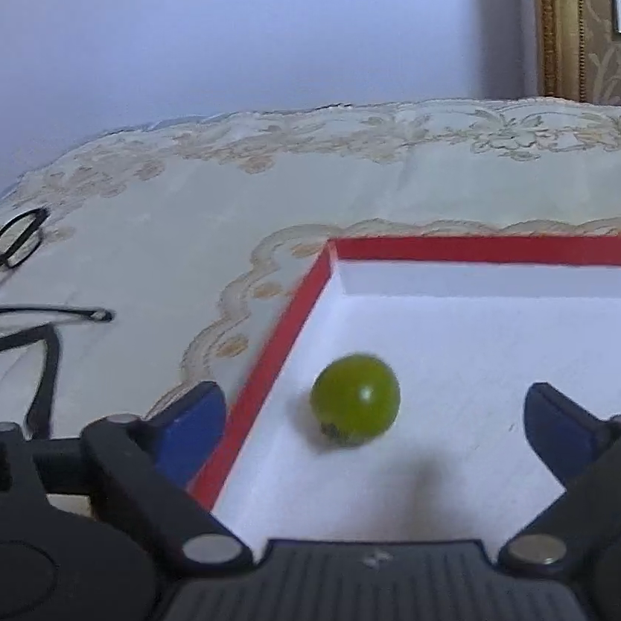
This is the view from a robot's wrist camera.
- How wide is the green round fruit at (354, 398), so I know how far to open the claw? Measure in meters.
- ~0.04 meters
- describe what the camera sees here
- A gripper reaches toward a small round green fruit in a white tray with a red rim, on a table with an embroidered cloth, with black-framed glasses at the left and part of a gold frame at the upper right.
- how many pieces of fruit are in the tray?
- There is one piece of fruit in the visible part of the tray.
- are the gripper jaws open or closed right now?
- The gripper jaws are open.
